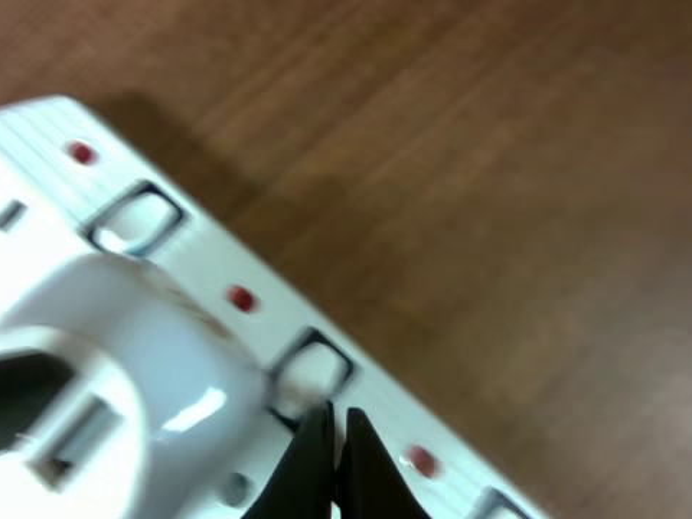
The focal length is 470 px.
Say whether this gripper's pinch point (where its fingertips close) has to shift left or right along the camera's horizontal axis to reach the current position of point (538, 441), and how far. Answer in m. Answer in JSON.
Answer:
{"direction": "right", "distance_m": 0.053}

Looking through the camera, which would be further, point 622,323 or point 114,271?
point 622,323

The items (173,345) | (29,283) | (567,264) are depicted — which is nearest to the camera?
(173,345)

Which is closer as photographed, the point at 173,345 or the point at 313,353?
the point at 173,345

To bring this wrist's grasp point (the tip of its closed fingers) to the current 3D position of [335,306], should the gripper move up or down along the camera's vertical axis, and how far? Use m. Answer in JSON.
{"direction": "up", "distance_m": 0.022}

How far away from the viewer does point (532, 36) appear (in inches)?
5.33

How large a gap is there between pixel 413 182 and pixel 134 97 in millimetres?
87

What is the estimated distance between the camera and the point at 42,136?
11.7cm

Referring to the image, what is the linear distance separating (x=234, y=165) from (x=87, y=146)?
0.125 feet

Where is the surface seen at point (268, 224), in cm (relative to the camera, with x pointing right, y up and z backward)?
(-2.2, 1.0, -13.3)

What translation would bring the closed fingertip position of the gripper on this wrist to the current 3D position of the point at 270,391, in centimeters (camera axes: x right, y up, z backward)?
(-1.5, 0.5, -0.9)

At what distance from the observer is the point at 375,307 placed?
0.423ft

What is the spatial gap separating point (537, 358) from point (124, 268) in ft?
0.339

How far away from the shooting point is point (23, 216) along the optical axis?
11.0 cm

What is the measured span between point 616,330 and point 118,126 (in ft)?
0.501

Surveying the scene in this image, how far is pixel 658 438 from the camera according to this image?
0.401ft

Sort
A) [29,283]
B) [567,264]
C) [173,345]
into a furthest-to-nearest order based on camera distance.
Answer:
[567,264] > [29,283] > [173,345]

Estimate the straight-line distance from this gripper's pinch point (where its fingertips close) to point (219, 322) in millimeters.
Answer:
33

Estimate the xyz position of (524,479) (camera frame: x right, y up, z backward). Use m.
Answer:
(0.047, -0.058, -0.123)

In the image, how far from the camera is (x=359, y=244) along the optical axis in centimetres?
13.1

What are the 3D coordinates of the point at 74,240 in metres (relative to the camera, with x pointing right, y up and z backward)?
(-0.064, 0.005, -0.109)

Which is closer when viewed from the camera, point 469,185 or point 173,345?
point 173,345

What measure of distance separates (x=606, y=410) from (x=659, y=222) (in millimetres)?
53

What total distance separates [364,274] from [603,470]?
3.17 inches

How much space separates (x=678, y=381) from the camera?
124mm

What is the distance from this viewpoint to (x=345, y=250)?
13.1 cm

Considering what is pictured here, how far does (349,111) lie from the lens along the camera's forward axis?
135 mm
